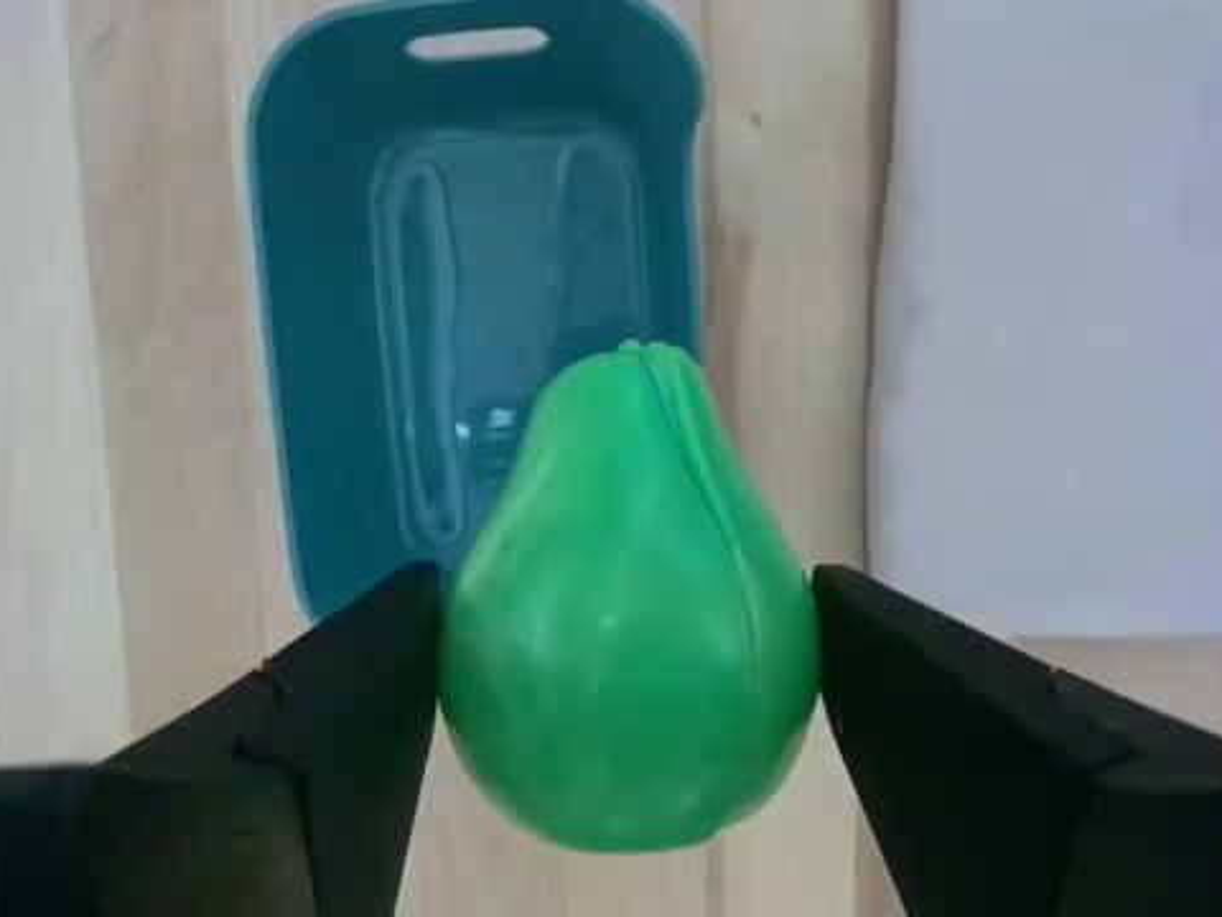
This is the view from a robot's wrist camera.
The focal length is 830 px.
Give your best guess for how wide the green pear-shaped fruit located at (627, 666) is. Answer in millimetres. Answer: My estimate is 45 mm.
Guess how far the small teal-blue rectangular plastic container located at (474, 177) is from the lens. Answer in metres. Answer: Its depth is about 0.237 m.
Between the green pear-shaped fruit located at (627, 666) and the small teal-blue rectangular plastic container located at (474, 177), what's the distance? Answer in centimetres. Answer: Approximately 18.4 cm.
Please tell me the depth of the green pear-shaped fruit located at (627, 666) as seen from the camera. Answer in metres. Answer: Somewhere near 0.089 m.
